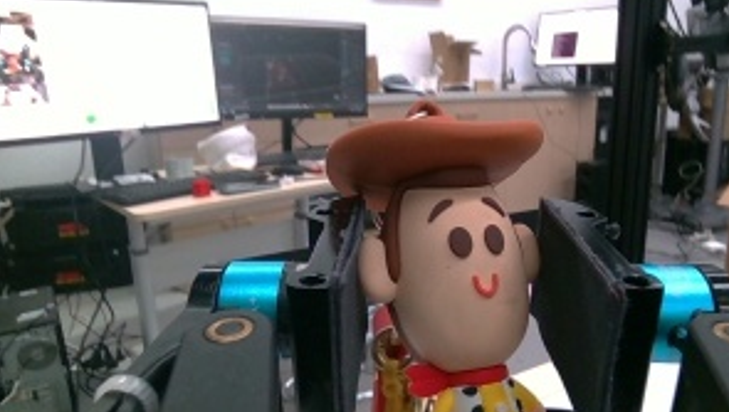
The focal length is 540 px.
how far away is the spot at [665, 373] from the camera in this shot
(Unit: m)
0.479 m.
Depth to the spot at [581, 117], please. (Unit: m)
3.344 m.
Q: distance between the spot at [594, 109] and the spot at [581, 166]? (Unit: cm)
44.6 cm.
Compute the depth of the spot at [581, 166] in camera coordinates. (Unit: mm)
3209 mm.
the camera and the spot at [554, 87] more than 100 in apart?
Yes.
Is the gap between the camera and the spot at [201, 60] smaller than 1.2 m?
No.
